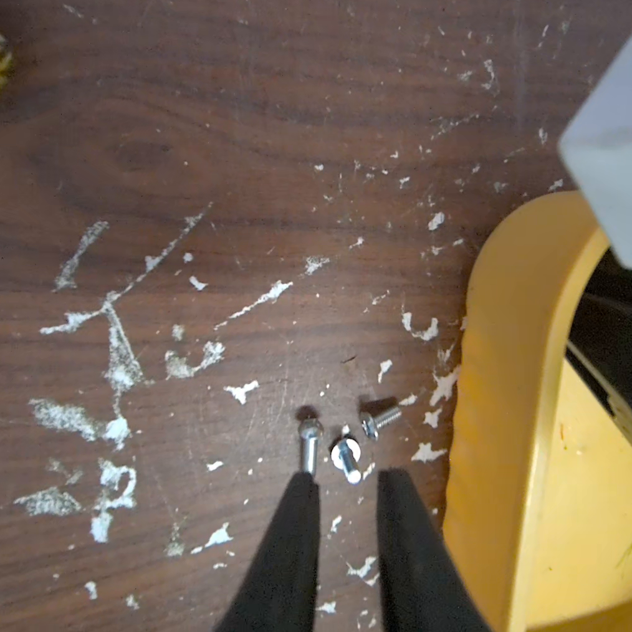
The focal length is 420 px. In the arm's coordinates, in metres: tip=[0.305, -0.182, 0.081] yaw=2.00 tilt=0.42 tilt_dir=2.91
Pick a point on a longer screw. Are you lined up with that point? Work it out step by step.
Longer screw: pixel (310, 427)
Spot straight below the gripper: (294, 369)
Gap right in the picture ~ 0.006 m
Gap up in the picture ~ -0.020 m
Picture right, in the arm's axes = (cos(yaw), sin(yaw)) = (cos(2.00), sin(2.00)) = (-0.416, 0.909)
Picture up, in the arm's axes = (-sin(yaw), cos(yaw)) = (-0.909, -0.416)
Move = gap right * picture right + gap up * picture up = 0.006 * (-0.416, 0.909) + (-0.020) * (-0.909, -0.416) = (0.016, 0.014) m
Target = tip + move = (0.305, -0.182) + (0.016, 0.014) = (0.321, -0.168) m
Distance to move = sqrt(0.016**2 + 0.014**2) = 0.021 m
Lined up (within 0.02 m)? 0.021 >= 0.02, so no
